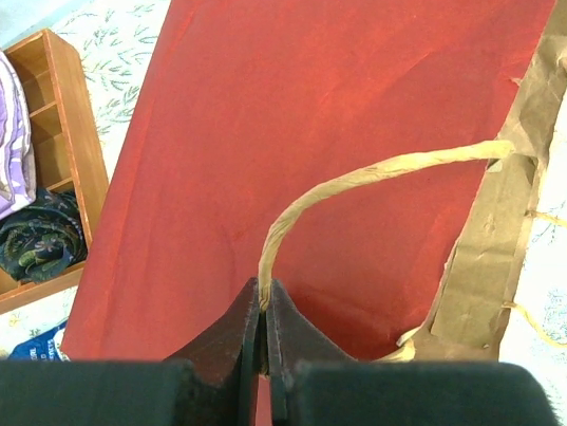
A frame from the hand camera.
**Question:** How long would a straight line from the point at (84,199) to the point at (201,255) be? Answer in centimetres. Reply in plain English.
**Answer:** The straight-line distance between the point at (84,199) and the point at (201,255) is 24.6 cm.

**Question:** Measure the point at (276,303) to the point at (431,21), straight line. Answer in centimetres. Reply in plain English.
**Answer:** The direct distance between the point at (276,303) and the point at (431,21) works out to 13.1 cm.

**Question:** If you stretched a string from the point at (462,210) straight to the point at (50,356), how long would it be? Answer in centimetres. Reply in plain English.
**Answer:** A straight line from the point at (462,210) to the point at (50,356) would be 40.8 cm long.

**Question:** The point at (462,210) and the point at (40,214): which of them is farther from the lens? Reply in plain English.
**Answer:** Of the point at (462,210) and the point at (40,214), the more distant from the viewpoint is the point at (40,214).

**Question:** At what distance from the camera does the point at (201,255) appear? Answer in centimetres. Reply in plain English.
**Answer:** From the viewpoint of this photo, the point at (201,255) is 19.1 cm away.

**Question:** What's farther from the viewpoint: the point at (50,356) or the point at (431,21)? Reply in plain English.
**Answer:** Of the pair the point at (50,356) and the point at (431,21), the one farther out is the point at (50,356).

